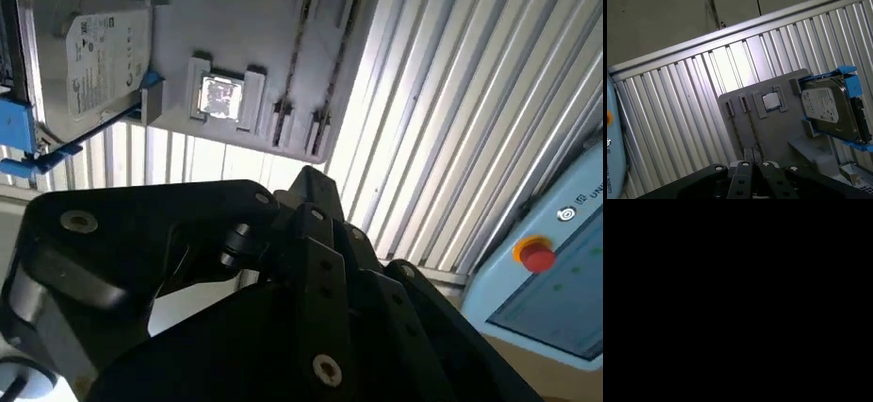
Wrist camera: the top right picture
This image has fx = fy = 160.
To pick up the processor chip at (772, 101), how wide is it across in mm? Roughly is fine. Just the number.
33
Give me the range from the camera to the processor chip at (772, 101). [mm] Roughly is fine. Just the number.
348
